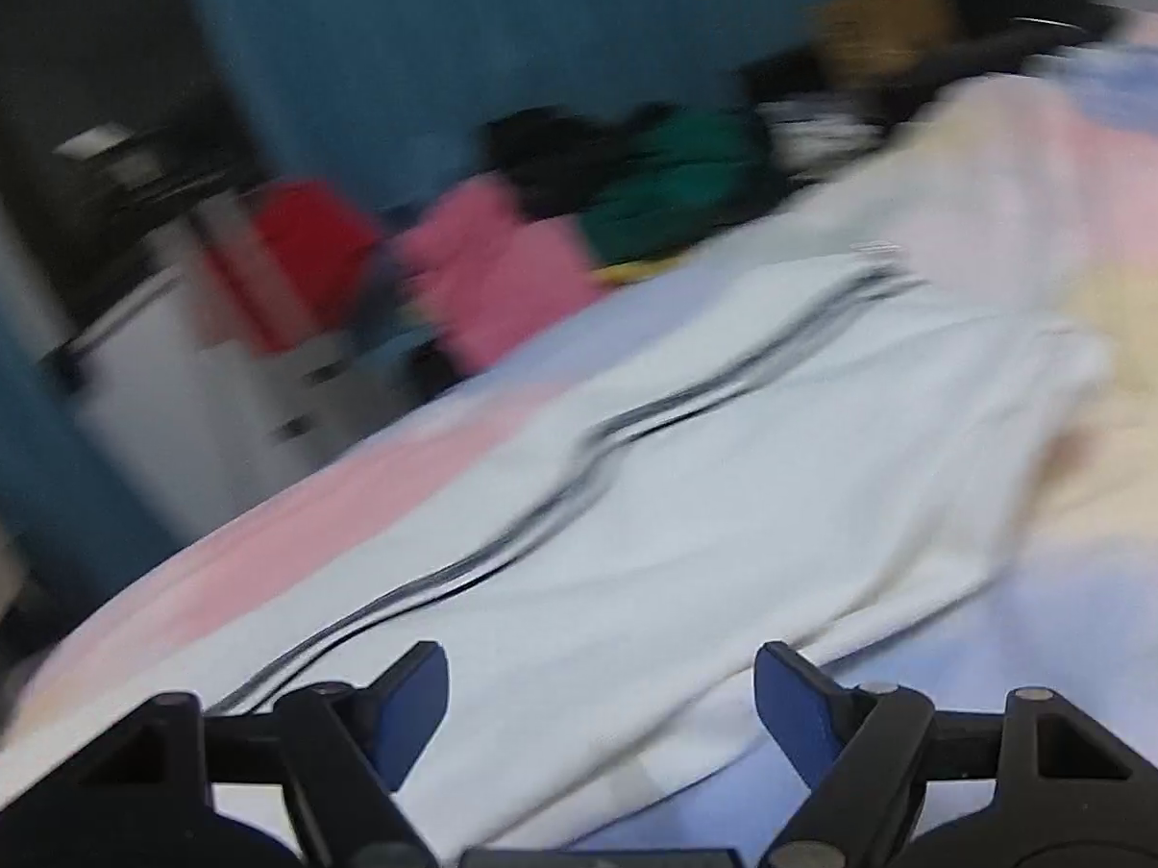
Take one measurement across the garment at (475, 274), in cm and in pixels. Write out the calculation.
Actual size: about 28.6 cm
Edges: (423, 307), (565, 219)
Size in pixels = sqrt((565 - 423)^2 + (307 - 219)^2) = 167 px
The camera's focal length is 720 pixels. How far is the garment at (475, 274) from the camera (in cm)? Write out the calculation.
Distance from the camera = focal length * actual size / size in pixels = 720 * 28.6 / 167 = 123.3 cm
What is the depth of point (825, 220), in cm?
54.9
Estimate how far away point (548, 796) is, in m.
0.252
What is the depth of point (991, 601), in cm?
25.9
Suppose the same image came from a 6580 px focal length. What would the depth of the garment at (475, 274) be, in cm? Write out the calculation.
Distance from the camera = focal length * actual size / size in pixels = 6580 * 28.6 / 167 = 1126.9 cm
